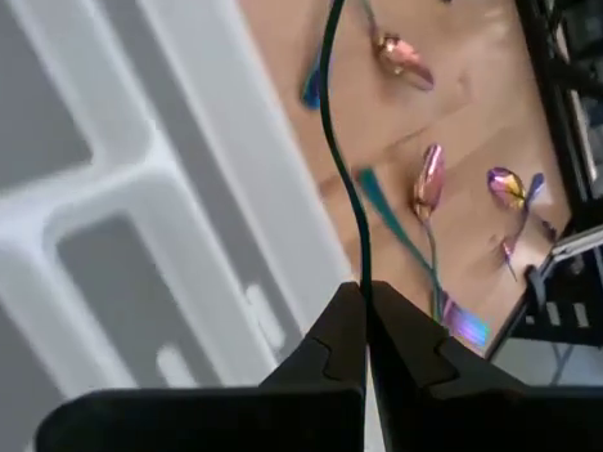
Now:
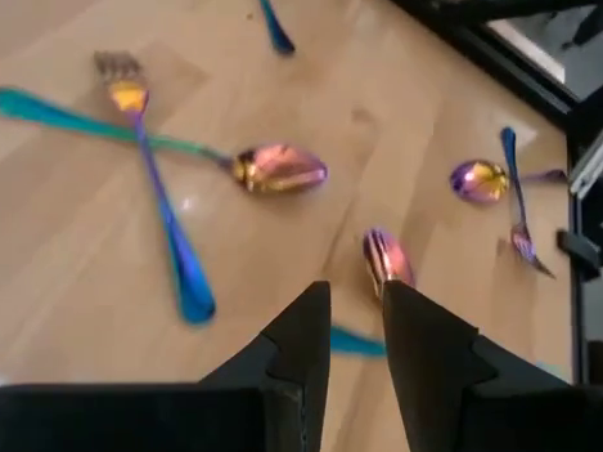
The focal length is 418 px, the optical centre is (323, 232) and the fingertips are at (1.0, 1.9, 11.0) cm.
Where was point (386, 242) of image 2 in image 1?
[440, 161]
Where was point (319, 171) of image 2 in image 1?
[430, 81]
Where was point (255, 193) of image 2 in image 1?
[381, 63]
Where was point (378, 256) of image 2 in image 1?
[426, 167]
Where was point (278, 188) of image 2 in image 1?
[398, 70]
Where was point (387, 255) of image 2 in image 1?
[432, 173]
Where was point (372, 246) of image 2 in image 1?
[428, 157]
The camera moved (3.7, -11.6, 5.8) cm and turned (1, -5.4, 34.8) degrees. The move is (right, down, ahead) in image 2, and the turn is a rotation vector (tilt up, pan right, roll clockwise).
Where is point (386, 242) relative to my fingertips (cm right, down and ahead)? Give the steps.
Match in image 1: (440, 161)
Lens distortion: small
With the camera's turn undone = (440, 161) rotated by (-1, 5.4, -34.8) degrees = (419, 100)
Parallax in y = 100 − 242 = -142 px
Pixels from centre = 100 − 232 = -132 px
Depth = (focal length × move down − pixels from centre × move ahead) / parallax = (418 × (-11.6) − (-132) × 5.8) / (-142) = (-4848.8 − (-765.6)) / (-142) = -4083.2 / (-142) = 28.8 cm
Right of the camera = (x − centre x) × depth / focal length = (386 − 323) × 28.8 / 418 = 4.3 cm
Down from the camera = (y − centre y) × depth / focal length = (242 − 232) × 28.8 / 418 = 0.7 cm
Offset = (right, down, depth) − fingertips = (4.3, 0.7, 28.8) − (1.0, 1.9, 11.0) = (3.3, -1.2, 17.8) cm
Would the fingertips close on that exact spot? no
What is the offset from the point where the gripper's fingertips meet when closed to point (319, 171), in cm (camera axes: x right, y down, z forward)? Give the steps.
Match in image 1: (430, 81)
Lens distortion: small
With the camera's turn undone = (430, 81) rotated by (-1, 5.4, -34.8) degrees = (364, 40)
Parallax in y = 40 − 171 = -131 px
Pixels from centre = 40 − 232 = -192 px
Depth = (focal length × move down − pixels from centre × move ahead) / parallax = (418 × (-11.6) − (-192) × 5.8) / (-131) = (-4848.8 − (-1113.6)) / (-131) = -3735.2 / (-131) = 28.5 cm
Right of the camera = (x − centre x) × depth / focal length = (319 − 323) × 28.5 / 418 = -0.3 cm
Down from the camera = (y − centre y) × depth / focal length = (171 − 232) × 28.5 / 418 = -4.2 cm
Offset = (right, down, depth) − fingertips = (-0.3, -4.2, 28.5) − (1.0, 1.9, 11.0) = (-1.3, -6.1, 17.5) cm
Would the fingertips close on that exact spot? no
